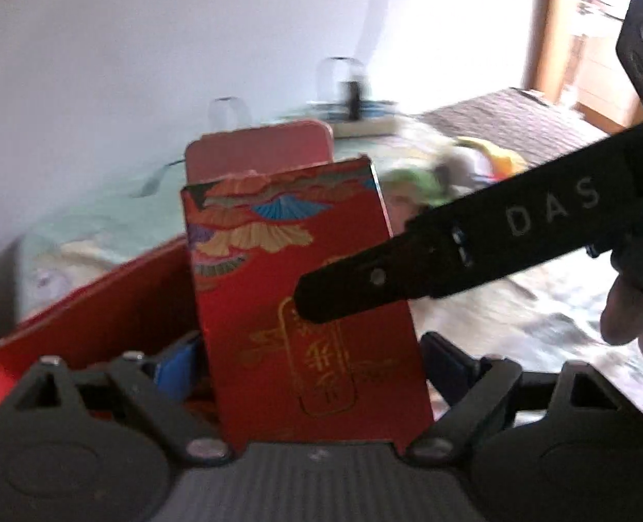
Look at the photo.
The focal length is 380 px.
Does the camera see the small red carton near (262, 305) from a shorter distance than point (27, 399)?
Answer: No
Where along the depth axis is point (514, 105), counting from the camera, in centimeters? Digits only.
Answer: 105.9
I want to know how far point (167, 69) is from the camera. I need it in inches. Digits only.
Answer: 21.6
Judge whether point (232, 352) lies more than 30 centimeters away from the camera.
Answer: No
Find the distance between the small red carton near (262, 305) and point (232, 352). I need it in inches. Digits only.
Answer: 0.8
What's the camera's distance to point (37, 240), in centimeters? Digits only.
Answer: 51.8
